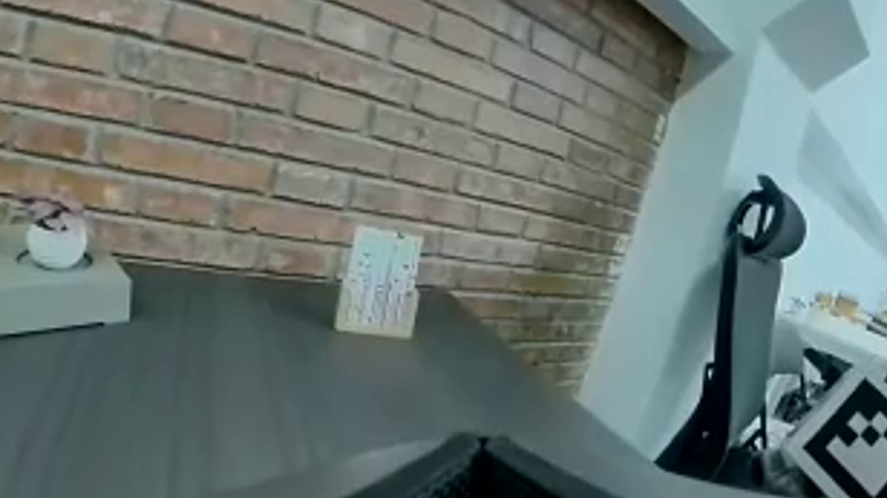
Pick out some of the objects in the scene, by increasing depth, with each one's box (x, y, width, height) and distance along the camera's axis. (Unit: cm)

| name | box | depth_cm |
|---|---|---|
| white patterned card | [334, 227, 86, 110] | 55.4 |
| black office chair | [657, 176, 149, 310] | 76.8 |

